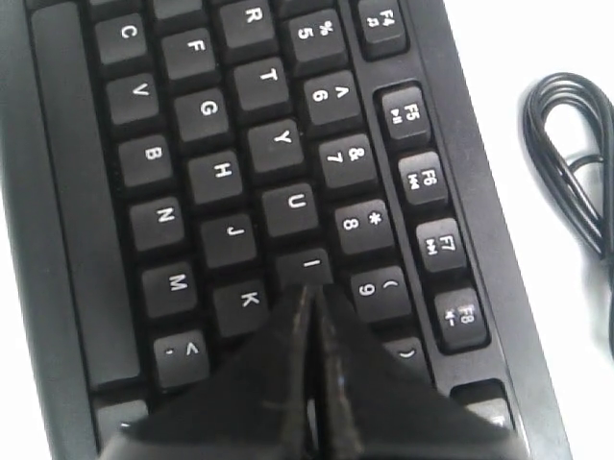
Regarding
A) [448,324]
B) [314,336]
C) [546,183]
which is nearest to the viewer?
[314,336]

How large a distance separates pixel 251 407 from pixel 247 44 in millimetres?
107

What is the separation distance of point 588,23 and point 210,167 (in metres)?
0.132

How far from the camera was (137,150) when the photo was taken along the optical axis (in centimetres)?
13.7

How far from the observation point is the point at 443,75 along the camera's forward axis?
0.441 ft

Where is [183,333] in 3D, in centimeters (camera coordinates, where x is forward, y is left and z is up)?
(13.3, 3.4, -2.9)

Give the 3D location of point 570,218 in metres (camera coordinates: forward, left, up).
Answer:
(0.148, -0.082, 0.004)

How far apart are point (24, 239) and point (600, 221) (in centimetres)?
17.4

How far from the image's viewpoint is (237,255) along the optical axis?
133 millimetres

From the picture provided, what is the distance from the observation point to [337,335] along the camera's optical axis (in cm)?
8.9

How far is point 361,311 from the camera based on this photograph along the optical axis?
13.0cm

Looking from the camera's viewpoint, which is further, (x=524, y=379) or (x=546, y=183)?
(x=546, y=183)

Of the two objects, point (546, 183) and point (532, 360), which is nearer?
point (532, 360)

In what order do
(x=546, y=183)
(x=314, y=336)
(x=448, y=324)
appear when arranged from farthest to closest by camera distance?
1. (x=546, y=183)
2. (x=448, y=324)
3. (x=314, y=336)

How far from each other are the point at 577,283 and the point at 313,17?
0.372 ft

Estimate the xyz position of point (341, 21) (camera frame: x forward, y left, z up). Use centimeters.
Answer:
(13.8, -1.0, 6.1)

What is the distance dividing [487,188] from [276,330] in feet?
0.250

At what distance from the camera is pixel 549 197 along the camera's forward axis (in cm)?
15.1

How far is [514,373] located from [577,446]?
0.041m

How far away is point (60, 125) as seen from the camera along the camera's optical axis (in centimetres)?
14.1

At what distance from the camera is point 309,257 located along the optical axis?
13.2cm

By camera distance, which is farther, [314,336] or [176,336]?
[176,336]

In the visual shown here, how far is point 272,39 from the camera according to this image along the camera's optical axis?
0.448 ft
